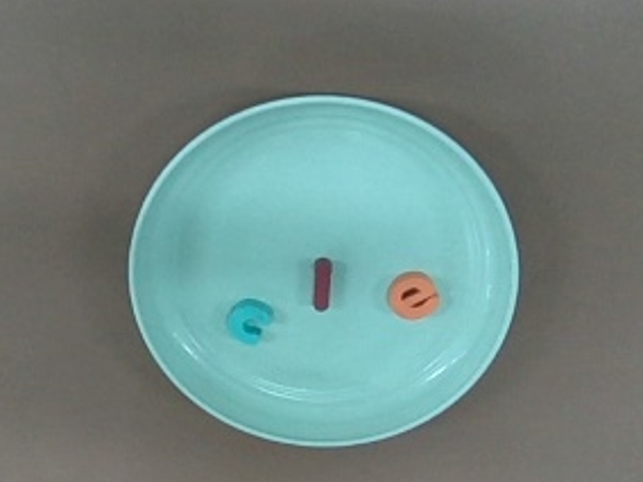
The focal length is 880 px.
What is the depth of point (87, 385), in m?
0.52
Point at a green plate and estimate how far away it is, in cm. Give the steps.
Location: (302, 179)
Opposite edges: (130, 270), (517, 270)
Span in pixels = 517 − 130 = 387 px
True span ≈ 19.5 cm
Depth = focal length × true span / span in pixels = 880 × 19.5 / 387 = 44.3 cm
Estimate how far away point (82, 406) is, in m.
0.53
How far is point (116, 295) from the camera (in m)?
0.49
